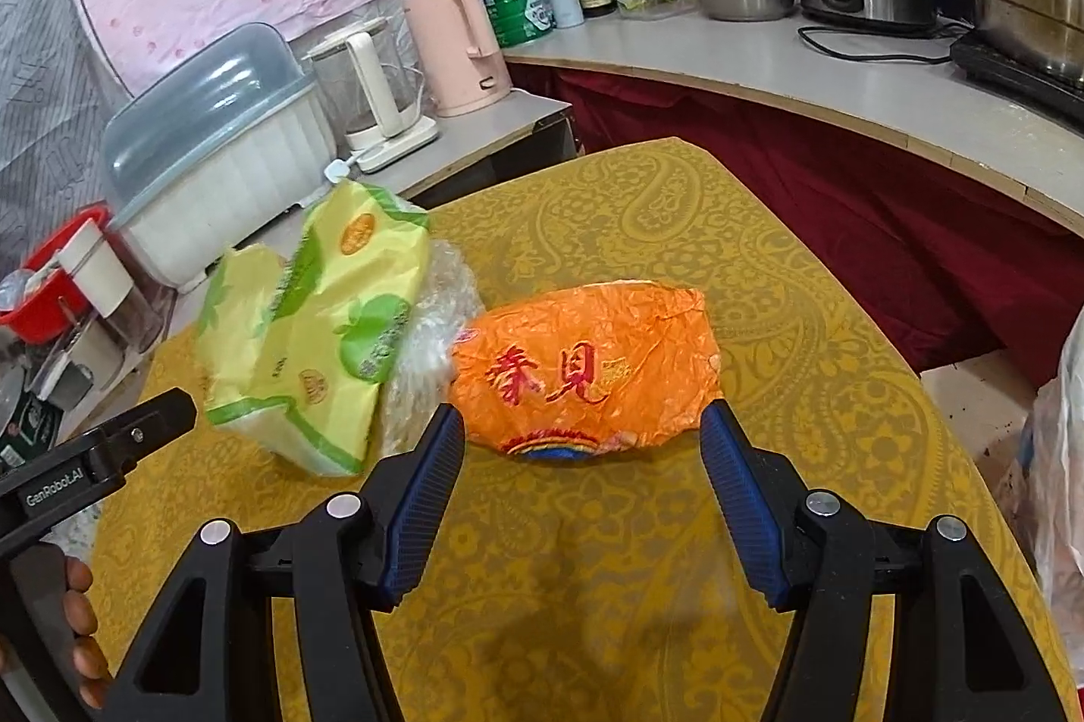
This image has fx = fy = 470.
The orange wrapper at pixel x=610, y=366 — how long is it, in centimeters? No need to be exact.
I make the orange wrapper at pixel x=610, y=366 about 13 centimeters.
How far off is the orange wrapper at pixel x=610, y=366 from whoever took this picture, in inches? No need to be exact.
That's 9 inches.
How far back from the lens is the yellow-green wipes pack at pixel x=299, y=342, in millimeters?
Estimated at 215 millimeters.
